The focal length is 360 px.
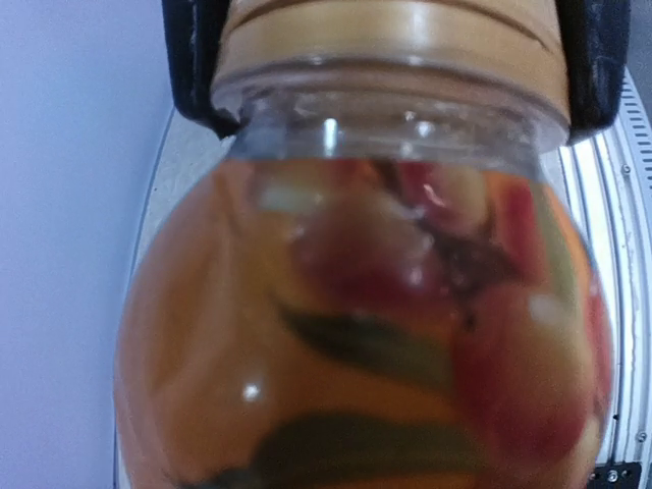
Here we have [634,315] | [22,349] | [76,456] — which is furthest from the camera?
[76,456]

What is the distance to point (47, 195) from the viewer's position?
49.8 centimetres

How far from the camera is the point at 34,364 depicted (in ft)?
1.466

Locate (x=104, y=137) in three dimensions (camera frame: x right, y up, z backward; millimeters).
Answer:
(-447, 217, -605)

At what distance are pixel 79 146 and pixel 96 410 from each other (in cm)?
50.5

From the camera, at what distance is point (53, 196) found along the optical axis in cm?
50.9

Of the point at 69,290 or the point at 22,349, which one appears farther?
the point at 69,290

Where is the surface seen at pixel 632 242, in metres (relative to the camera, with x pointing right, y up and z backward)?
(0.306, 0.002, -0.270)

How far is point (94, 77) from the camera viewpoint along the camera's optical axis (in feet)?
1.873

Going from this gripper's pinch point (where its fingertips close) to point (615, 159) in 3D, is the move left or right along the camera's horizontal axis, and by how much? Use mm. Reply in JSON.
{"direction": "right", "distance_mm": 313}

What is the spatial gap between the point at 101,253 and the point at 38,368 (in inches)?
9.90

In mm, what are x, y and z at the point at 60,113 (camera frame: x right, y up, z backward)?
(-499, 246, -513)

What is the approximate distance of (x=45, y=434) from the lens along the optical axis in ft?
1.420

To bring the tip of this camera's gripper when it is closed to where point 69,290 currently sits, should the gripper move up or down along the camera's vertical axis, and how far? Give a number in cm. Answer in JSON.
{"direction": "down", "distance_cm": 3.1}

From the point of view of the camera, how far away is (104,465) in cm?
52.3

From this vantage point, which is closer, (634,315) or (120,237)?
(634,315)

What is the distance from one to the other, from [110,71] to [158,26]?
0.205 metres

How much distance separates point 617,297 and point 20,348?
81.9cm

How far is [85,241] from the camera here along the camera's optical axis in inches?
22.33

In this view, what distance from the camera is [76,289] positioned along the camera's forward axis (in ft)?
1.782

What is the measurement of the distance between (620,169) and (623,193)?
27 millimetres

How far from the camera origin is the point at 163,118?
0.739 metres

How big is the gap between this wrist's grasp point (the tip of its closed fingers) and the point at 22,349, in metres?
0.625

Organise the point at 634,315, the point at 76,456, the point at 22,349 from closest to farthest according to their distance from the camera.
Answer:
the point at 634,315 → the point at 22,349 → the point at 76,456

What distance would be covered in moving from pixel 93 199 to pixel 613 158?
2.664ft

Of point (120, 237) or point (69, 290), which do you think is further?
point (120, 237)

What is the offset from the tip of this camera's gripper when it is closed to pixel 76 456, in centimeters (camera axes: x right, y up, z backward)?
(-47.0, -34.6, -38.2)
